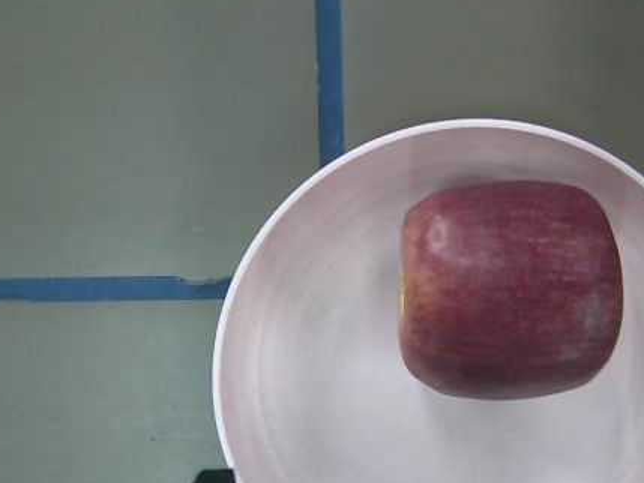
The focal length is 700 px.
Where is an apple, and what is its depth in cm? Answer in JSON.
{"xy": [512, 294], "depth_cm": 19.9}
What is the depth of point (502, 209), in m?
0.20
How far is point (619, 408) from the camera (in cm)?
28.5
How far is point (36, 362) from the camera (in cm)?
28.6
